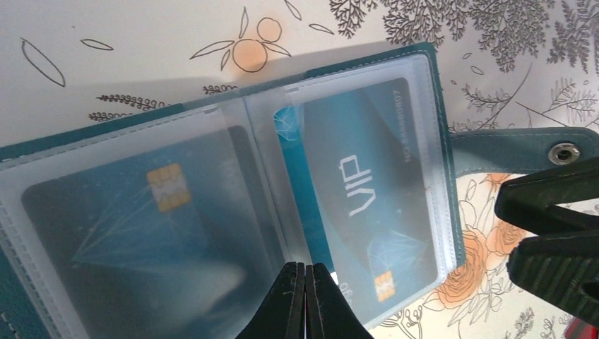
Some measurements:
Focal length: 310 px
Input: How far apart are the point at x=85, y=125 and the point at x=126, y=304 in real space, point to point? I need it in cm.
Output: Close to 4.9 cm.
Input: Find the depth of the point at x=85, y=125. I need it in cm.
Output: 8.4 cm.
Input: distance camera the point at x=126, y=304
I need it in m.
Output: About 0.078 m.
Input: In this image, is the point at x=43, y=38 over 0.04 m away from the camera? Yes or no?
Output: Yes.
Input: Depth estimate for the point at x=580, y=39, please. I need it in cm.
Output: Looks like 17.2 cm.
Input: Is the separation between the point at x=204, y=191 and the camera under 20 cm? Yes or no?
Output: Yes.
